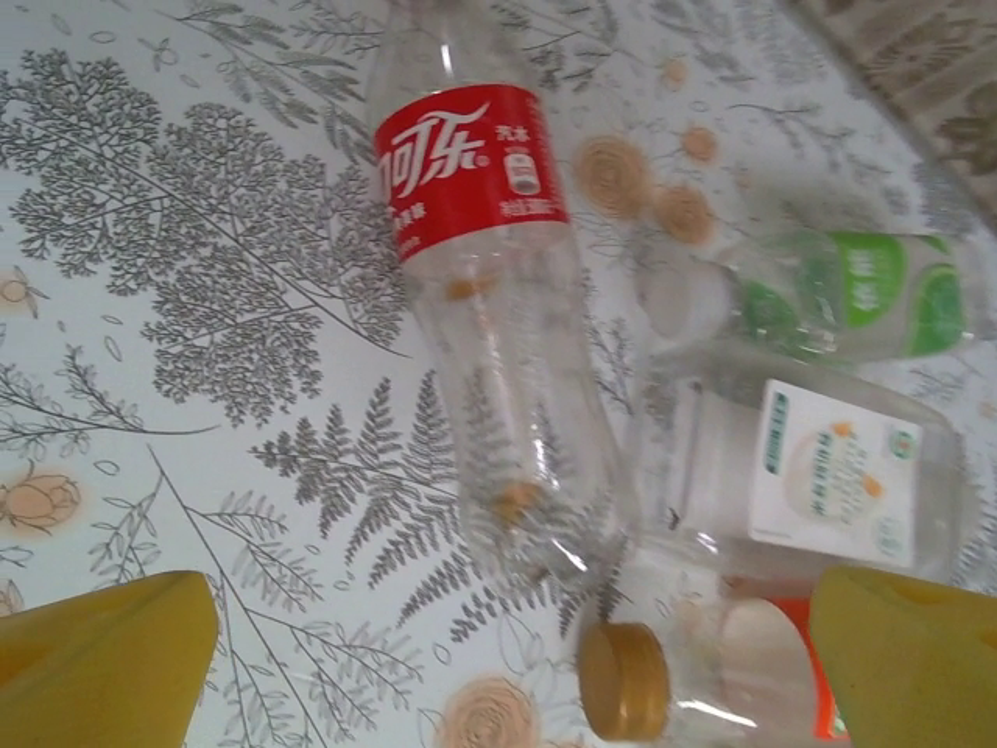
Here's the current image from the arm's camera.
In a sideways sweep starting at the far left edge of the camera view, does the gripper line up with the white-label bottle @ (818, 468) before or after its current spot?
after

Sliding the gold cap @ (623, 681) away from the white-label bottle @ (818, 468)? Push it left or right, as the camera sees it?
left

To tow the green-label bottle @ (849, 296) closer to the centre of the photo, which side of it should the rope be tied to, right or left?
left

